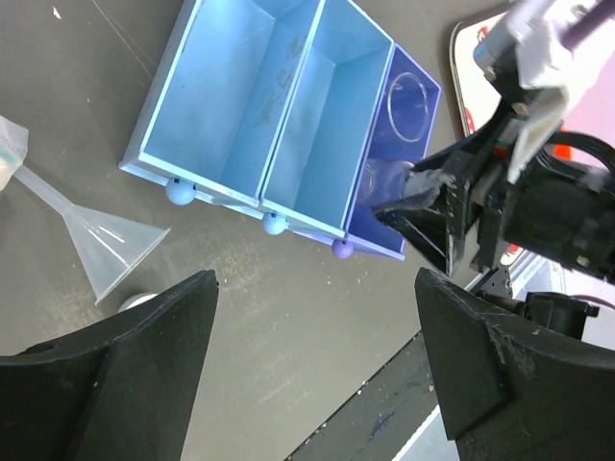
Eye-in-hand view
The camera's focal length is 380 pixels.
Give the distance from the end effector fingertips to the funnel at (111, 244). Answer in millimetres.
166 mm
